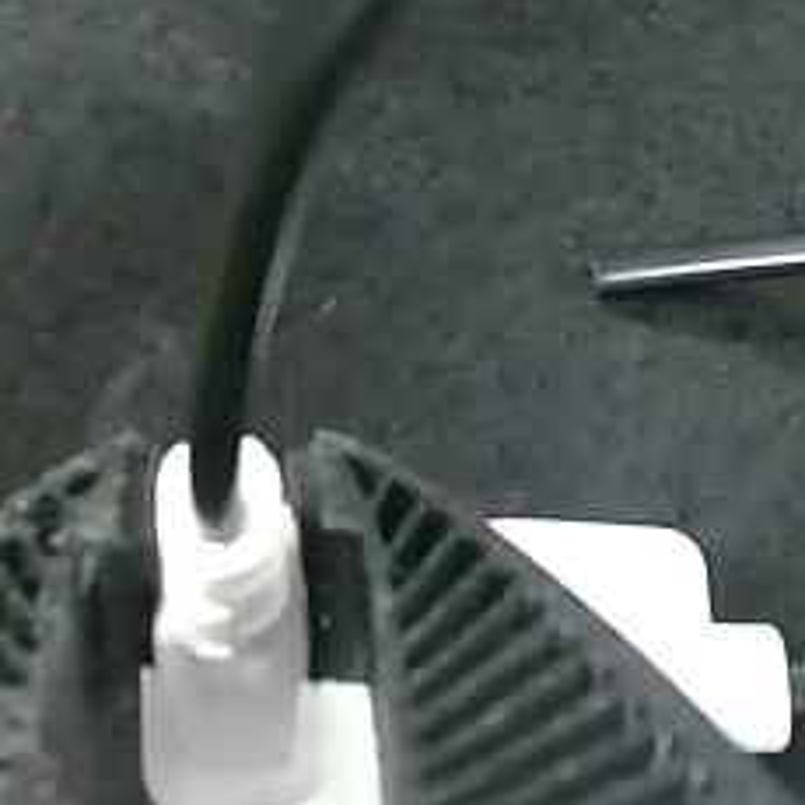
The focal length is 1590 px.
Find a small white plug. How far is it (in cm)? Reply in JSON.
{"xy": [218, 691], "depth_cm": 12.4}
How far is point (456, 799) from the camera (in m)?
0.092
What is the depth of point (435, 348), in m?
0.174
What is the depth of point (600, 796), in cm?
9.2
